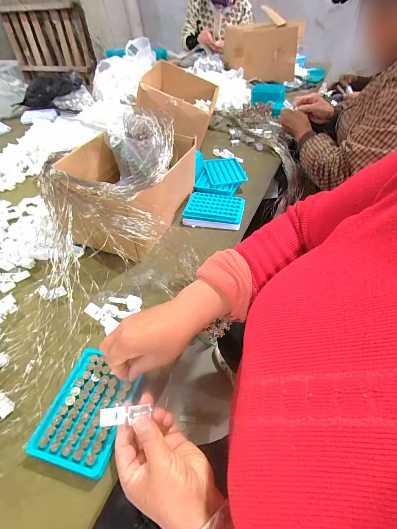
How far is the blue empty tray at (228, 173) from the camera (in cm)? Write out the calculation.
Edges: (205, 173), (244, 170)
Real size ≈ 10.5 cm
Size in the image = √((244 - 205)² + (173 - 170)²) = 39 px
Focal length ≈ 270 px
Distance from the camera = focal length · real size / size in the image = 270 · 10.5 / 39 = 72.7 cm
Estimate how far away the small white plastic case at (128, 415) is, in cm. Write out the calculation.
Edges: (99, 419), (152, 410)
Real size ≈ 6.2 cm
Size in the image = √((152 - 99)² + (419 - 410)²) = 54 px
Distance from the camera = focal length · real size / size in the image = 270 · 6.2 / 54 = 31.0 cm
